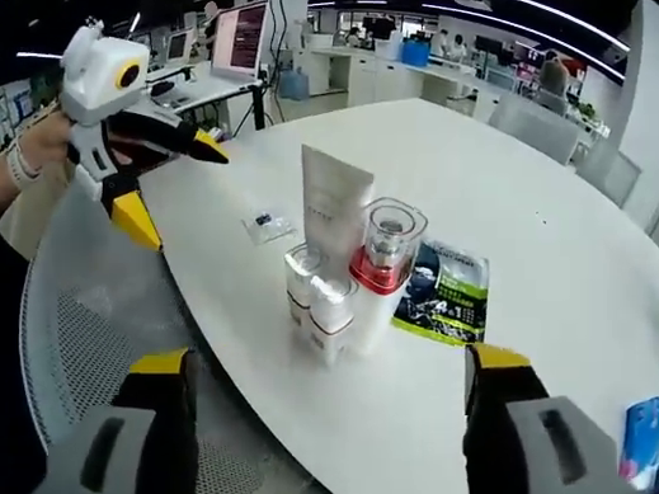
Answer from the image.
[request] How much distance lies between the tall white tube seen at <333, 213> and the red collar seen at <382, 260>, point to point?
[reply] 4.5 cm.
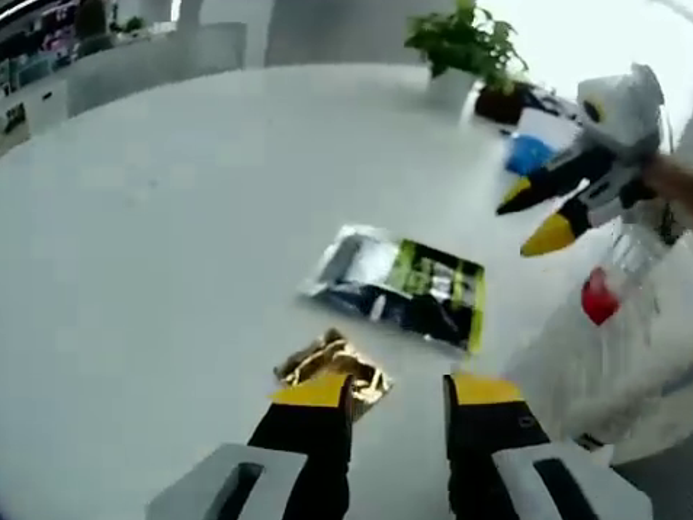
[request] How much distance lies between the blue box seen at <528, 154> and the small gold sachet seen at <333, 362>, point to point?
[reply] 53.3 cm.
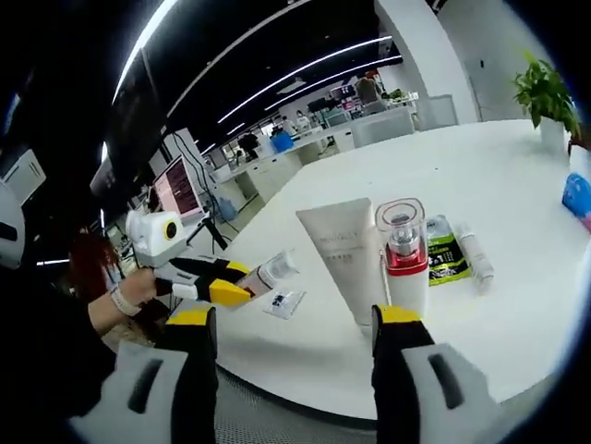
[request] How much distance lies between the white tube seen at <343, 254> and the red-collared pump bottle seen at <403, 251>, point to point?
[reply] 4.8 cm.
